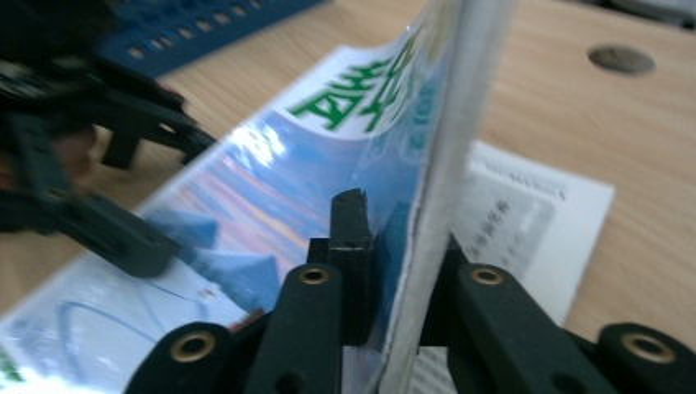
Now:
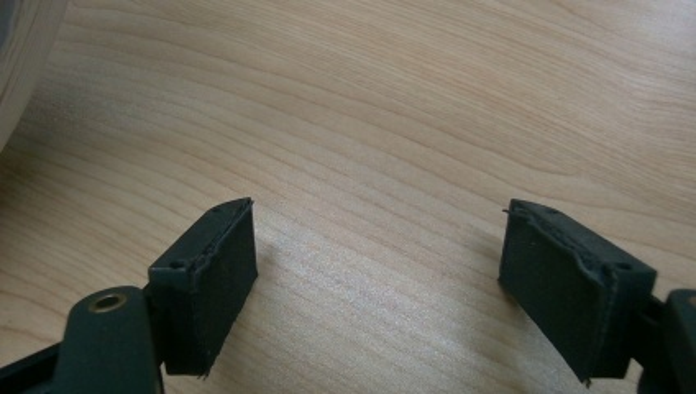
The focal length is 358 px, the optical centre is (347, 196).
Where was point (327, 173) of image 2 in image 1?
hidden
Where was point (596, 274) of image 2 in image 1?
on the gripper
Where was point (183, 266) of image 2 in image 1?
on the gripper
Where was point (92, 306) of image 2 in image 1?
on the gripper
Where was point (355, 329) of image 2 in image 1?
out of view
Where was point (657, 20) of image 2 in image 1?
out of view
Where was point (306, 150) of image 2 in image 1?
hidden
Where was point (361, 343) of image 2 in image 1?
out of view
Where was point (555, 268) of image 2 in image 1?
on the gripper
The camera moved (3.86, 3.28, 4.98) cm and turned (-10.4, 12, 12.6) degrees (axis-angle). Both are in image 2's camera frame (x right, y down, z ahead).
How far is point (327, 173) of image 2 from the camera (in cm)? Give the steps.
Match in image 1: hidden, so can't triangulate
Estimated depth ~ 12.0 cm
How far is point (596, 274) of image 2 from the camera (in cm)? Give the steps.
Match in image 1: it moves with the camera, so can't triangulate
Estimated depth ~ 6.0 cm
